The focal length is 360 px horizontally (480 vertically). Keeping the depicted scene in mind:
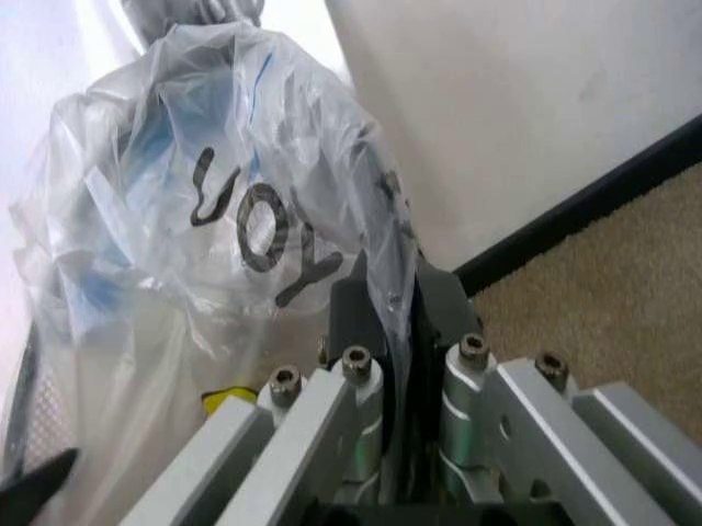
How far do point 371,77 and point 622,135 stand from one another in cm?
31.6

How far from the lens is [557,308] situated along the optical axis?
1.555 feet

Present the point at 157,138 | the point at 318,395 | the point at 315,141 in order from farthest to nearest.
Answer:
the point at 157,138 > the point at 315,141 > the point at 318,395

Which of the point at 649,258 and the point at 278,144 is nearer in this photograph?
the point at 278,144

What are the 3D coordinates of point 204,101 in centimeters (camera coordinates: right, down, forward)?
(-6.2, -5.4, 15.4)

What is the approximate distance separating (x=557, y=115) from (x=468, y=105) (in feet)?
0.358

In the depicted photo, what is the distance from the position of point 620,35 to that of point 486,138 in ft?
0.491

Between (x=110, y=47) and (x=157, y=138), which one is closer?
(x=157, y=138)

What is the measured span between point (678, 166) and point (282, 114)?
0.555m

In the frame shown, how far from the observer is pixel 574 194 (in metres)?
0.471

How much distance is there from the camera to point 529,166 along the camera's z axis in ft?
1.462

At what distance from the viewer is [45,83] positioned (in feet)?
1.200

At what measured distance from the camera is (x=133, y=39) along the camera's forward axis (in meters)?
0.307

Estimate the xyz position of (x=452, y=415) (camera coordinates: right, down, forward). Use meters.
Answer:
(0.026, 0.027, 0.087)

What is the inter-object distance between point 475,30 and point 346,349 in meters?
0.362

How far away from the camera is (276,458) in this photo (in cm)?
6.3

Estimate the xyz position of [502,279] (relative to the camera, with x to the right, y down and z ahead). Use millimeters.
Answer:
(234, 15, 537)

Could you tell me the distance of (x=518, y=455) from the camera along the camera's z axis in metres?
0.073

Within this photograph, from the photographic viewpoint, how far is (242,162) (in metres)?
0.152

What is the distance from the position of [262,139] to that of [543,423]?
0.394 ft

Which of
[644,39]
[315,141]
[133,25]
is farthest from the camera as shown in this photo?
[644,39]

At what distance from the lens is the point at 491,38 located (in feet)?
1.210

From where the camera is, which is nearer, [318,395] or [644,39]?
[318,395]
